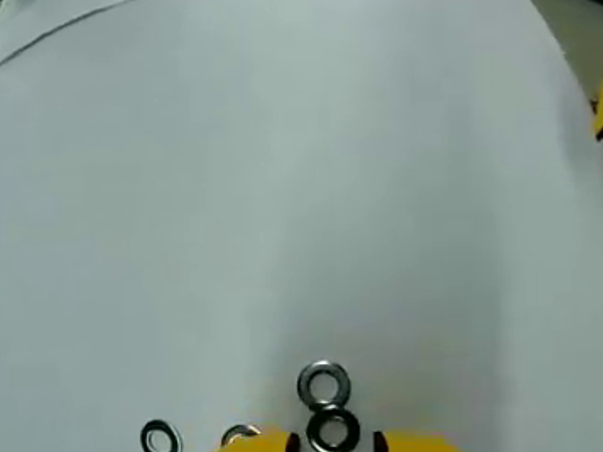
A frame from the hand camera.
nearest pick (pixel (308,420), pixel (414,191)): pixel (308,420)
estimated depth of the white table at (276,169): 15.8 cm
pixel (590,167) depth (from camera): 14.4 cm
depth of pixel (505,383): 11.3 cm
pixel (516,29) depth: 18.7 cm
